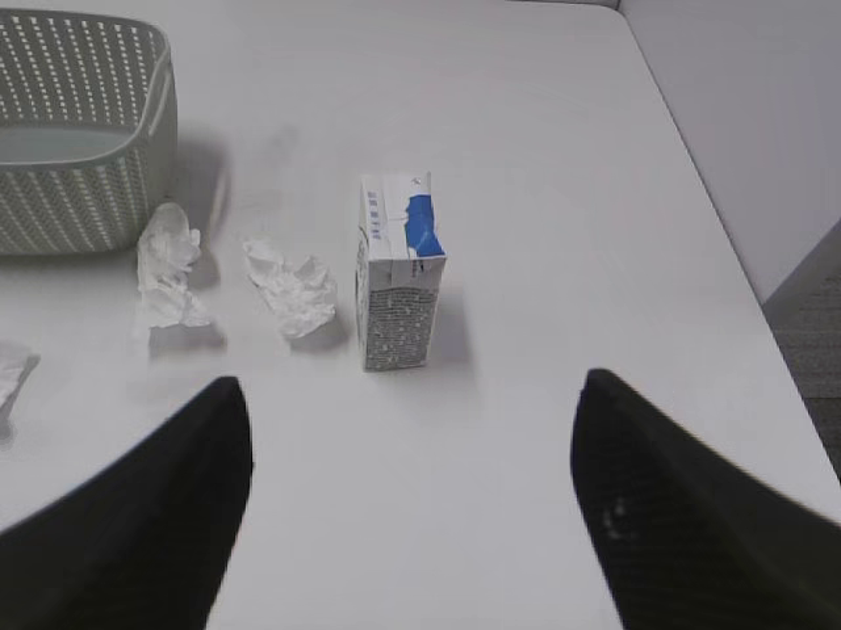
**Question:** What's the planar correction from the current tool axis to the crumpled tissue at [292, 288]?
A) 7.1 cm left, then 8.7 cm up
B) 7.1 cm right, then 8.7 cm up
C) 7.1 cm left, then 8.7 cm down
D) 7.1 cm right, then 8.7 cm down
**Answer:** C

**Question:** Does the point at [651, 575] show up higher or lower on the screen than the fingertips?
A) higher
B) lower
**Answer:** B

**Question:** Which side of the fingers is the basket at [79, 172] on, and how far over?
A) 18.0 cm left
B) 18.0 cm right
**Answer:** A

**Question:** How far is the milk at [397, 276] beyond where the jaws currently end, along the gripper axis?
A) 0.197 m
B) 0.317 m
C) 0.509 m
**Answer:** A

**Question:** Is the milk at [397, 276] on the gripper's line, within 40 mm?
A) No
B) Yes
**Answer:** A

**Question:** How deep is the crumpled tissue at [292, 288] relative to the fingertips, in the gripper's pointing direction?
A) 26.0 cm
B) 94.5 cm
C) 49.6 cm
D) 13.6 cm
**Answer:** A

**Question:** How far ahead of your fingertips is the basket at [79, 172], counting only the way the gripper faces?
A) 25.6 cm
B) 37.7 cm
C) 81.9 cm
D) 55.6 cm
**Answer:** A

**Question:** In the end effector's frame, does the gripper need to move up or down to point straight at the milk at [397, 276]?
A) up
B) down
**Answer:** B

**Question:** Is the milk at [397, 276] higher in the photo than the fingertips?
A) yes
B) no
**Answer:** A

